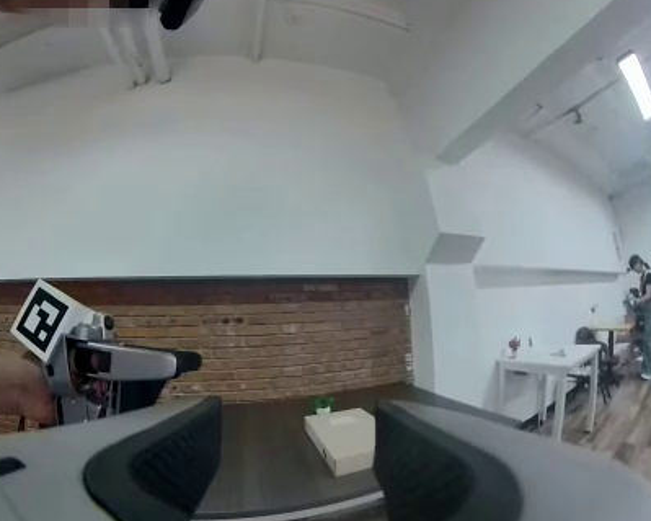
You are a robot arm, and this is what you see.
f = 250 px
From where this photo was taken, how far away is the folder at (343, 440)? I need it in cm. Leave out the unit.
64.8
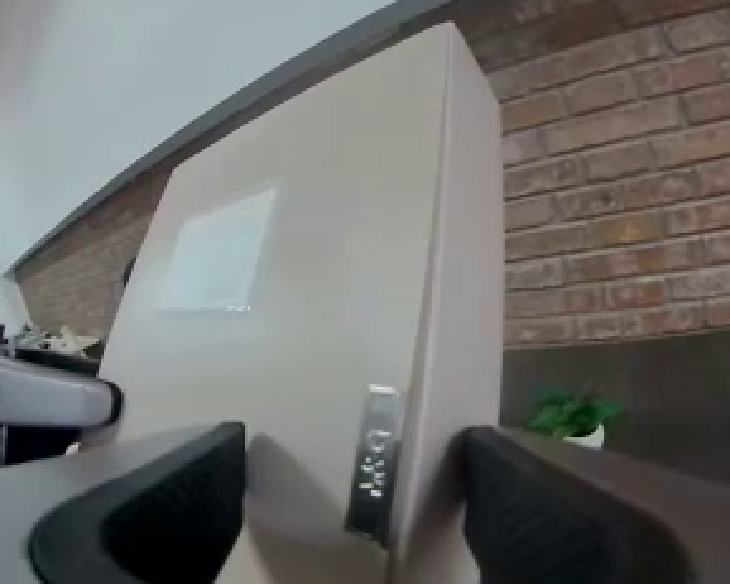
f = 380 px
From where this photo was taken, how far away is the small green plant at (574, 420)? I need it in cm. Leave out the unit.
42.8
